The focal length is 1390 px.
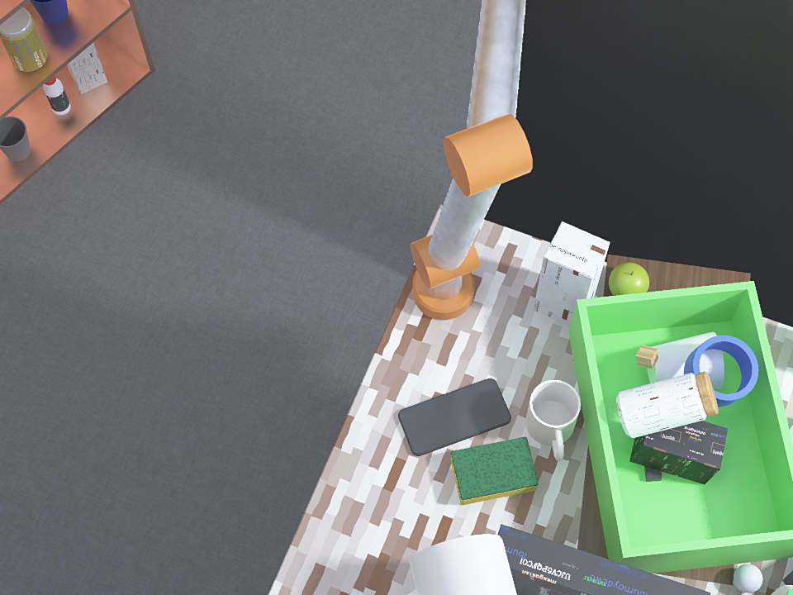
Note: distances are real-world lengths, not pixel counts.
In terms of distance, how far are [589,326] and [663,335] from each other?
0.177 metres

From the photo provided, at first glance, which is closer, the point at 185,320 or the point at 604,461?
the point at 604,461

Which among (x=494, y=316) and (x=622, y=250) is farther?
(x=622, y=250)

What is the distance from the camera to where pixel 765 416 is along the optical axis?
1.996m

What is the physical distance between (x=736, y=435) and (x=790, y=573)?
0.224 metres

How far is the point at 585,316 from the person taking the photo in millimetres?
2002

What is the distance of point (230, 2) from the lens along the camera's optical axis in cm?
348.9

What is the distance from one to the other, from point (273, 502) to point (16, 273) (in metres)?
0.815

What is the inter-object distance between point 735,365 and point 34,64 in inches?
68.58

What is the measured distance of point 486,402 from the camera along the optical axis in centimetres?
207.0

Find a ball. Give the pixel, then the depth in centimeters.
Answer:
[747,578], 192.6 centimeters

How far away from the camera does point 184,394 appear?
306.2 cm

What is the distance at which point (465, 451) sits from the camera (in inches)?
79.24

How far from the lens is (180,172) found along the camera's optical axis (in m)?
3.292

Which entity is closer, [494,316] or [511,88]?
[511,88]

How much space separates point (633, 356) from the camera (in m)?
2.101

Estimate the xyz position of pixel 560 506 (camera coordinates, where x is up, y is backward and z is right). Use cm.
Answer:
(-30.3, -201.1, 23.7)

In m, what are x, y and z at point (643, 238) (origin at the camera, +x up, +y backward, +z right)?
(0.109, -2.566, 0.457)
